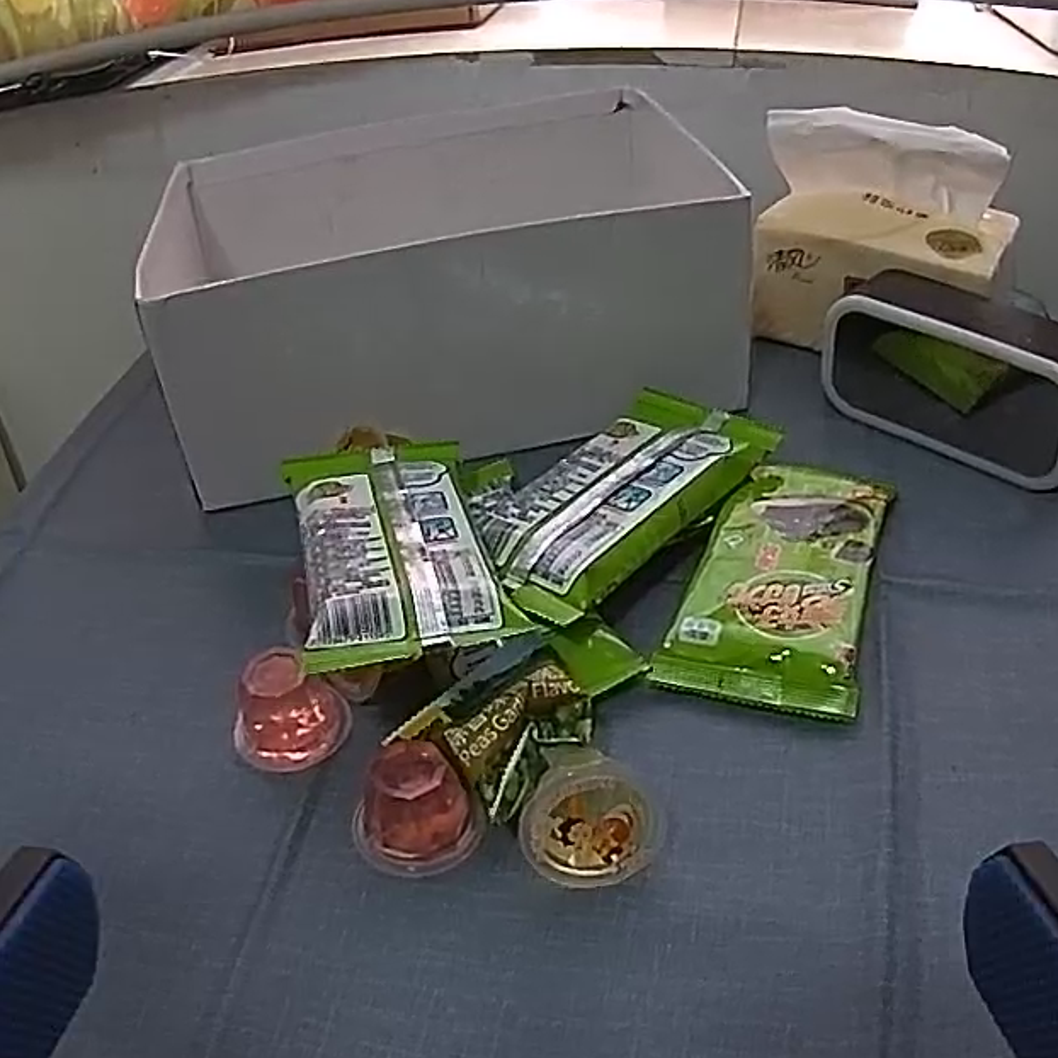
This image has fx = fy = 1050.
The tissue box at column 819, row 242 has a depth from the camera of 20.7 in.
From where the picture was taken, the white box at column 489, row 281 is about 18.2 in away.
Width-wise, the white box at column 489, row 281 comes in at 11.2 in.
